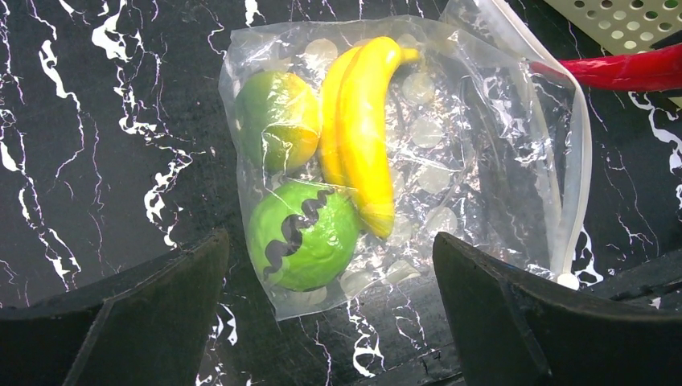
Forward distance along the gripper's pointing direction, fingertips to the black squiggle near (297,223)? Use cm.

5.0 cm.

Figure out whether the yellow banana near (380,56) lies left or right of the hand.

Right, I think.

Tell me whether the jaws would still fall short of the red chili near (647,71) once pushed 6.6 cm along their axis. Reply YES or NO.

YES

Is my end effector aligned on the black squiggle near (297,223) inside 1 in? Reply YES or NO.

NO

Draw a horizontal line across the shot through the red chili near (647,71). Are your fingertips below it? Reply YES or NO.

YES.

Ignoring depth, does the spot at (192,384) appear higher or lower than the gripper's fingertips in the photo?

In the photo, the spot at (192,384) appears lower than the gripper's fingertips.

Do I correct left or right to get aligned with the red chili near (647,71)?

I'd say right.

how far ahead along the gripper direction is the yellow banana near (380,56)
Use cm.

That'd be 16.1 cm.

